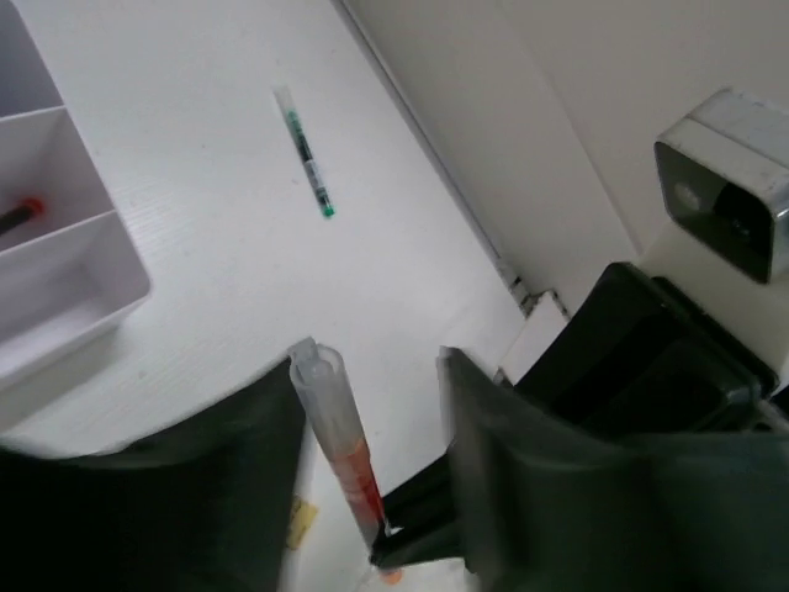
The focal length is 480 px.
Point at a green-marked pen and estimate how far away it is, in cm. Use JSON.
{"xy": [305, 151], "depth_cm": 48.4}
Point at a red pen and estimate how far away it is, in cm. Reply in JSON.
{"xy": [15, 216], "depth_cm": 28.4}
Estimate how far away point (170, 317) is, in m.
0.355
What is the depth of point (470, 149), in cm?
68.1
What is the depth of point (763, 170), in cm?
11.5
